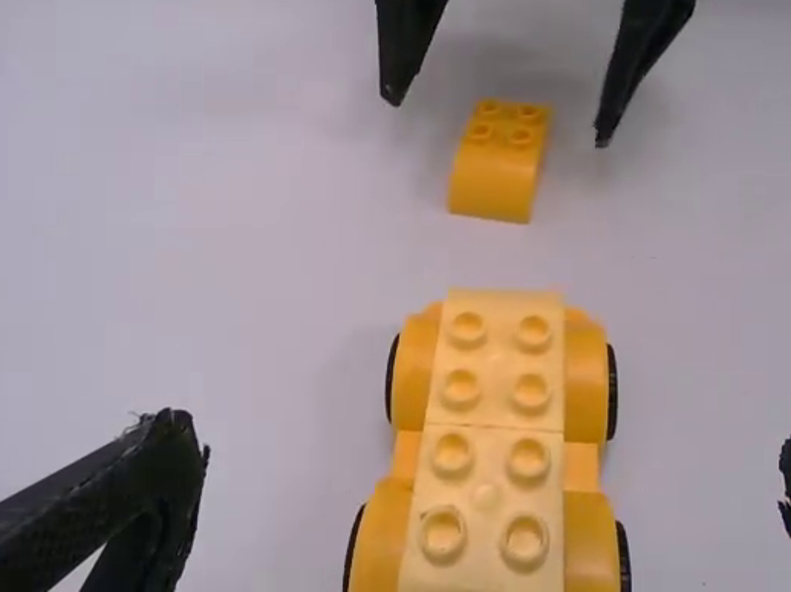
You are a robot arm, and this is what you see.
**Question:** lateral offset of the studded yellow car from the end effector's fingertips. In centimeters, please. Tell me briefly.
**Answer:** 0.3 centimetres to the right, roughly.

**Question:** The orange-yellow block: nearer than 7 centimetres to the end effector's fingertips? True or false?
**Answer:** false

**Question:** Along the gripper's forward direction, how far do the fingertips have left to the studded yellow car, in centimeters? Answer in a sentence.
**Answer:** I'd say 3.7 centimetres.

